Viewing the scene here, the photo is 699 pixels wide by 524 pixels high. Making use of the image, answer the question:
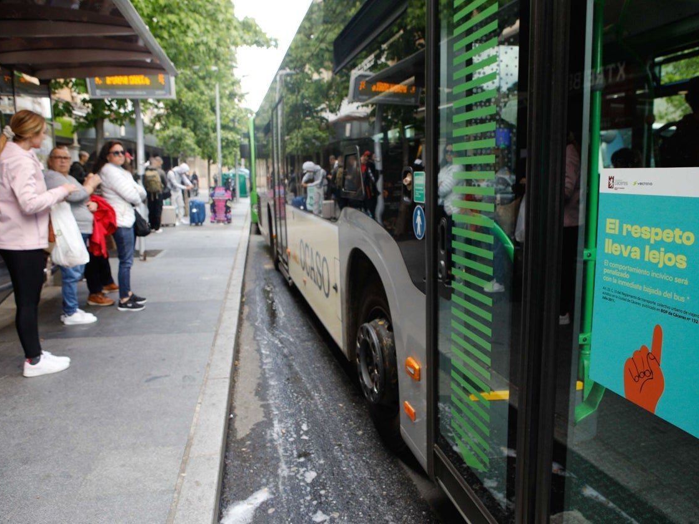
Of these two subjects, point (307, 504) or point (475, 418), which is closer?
point (475, 418)

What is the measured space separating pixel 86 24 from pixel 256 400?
12.2 feet

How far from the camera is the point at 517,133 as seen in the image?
6.47ft

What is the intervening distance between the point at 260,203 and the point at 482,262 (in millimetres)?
12197

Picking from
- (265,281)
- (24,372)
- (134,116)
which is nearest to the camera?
(24,372)

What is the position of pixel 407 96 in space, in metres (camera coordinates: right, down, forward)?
(0.29, -0.82, 2.88)

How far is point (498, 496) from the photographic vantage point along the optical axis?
2.19m

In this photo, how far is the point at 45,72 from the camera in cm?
702

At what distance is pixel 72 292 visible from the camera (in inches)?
244

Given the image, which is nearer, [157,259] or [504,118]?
[504,118]

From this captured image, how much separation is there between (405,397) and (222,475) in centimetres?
126

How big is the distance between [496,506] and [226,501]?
1708mm

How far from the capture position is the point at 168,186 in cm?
1866

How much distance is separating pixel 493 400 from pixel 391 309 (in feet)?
3.96

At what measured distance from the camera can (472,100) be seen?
219 cm

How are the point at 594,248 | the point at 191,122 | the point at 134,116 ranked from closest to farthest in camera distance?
1. the point at 594,248
2. the point at 134,116
3. the point at 191,122

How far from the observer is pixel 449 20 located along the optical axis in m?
2.35

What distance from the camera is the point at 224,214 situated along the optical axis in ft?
66.2

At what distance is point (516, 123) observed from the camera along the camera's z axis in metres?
1.99

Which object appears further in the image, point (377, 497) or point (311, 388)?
point (311, 388)

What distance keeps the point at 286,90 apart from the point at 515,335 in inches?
225

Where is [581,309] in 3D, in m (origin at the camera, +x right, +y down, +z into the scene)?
(0.73, 0.15, 1.81)

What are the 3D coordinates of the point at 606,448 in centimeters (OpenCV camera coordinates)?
(99, 71, 222)
